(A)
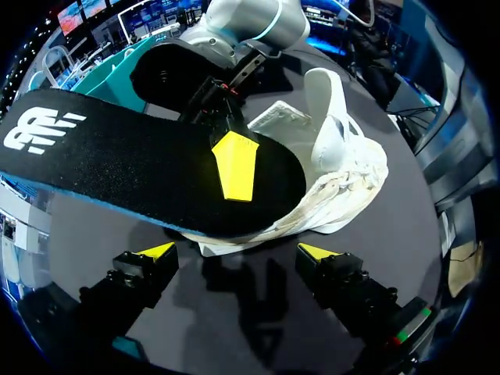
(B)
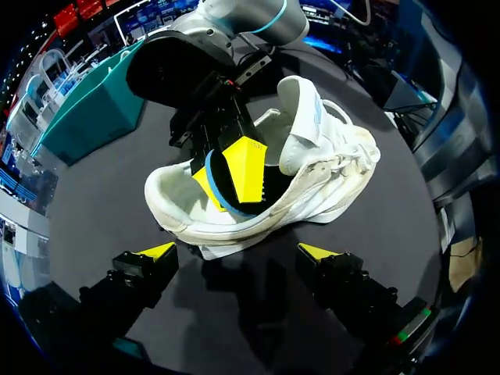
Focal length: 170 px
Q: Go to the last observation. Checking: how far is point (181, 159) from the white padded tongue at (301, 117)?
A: 20.4 cm
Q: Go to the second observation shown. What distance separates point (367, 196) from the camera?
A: 20.1 cm
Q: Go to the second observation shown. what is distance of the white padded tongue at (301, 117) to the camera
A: 9.1 cm
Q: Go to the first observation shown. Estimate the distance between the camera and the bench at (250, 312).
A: 15.3 cm
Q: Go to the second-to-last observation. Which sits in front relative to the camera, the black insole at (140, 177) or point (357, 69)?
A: the black insole at (140, 177)
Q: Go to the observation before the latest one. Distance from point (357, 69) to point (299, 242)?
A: 181.2 cm
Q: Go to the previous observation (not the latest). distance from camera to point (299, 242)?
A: 18.6 cm
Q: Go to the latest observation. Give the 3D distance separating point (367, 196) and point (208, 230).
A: 23.1 cm
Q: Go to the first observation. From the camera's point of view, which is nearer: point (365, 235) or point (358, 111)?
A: point (365, 235)
